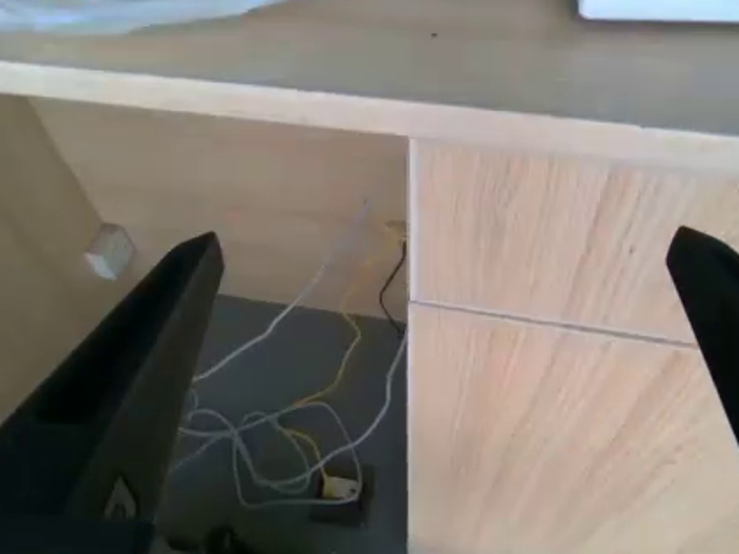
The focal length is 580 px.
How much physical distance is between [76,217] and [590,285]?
119.5cm

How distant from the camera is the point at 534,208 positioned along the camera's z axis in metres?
0.240

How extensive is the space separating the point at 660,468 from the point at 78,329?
3.933 ft

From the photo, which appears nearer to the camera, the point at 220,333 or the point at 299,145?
the point at 299,145

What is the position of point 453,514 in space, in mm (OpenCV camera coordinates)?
(108, 305, 736)

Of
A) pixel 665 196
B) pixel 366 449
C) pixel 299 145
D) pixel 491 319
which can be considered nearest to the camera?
pixel 665 196

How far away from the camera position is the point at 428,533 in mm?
881

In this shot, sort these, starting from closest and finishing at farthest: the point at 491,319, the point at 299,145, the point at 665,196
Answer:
the point at 665,196 < the point at 491,319 < the point at 299,145

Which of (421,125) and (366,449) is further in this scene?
(366,449)

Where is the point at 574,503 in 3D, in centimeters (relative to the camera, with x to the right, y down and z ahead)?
(20.8, 23.0, 57.2)

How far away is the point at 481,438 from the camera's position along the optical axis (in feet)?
1.549

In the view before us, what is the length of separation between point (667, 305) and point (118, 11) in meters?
0.293

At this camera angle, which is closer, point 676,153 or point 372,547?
point 676,153

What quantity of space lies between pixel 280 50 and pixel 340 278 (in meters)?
1.012

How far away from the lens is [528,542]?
77.6 centimetres

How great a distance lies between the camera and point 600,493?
523 millimetres

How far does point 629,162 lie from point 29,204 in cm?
113.9

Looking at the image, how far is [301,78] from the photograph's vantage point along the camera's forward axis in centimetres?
24.9

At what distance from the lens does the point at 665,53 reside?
0.842ft

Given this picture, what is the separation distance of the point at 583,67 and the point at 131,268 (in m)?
1.313

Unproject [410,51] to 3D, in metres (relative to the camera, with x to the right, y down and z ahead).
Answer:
(0.019, -0.104, 0.262)

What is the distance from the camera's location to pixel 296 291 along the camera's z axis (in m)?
1.344

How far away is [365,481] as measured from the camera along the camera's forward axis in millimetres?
1173
